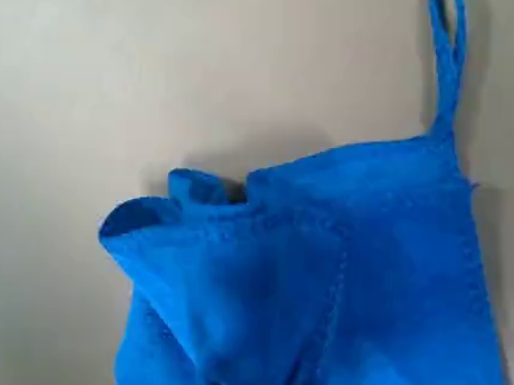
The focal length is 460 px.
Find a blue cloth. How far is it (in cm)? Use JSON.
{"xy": [327, 294], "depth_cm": 14.0}
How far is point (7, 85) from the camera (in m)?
0.188
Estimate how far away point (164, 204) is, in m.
0.136
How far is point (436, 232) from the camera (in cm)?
14.0
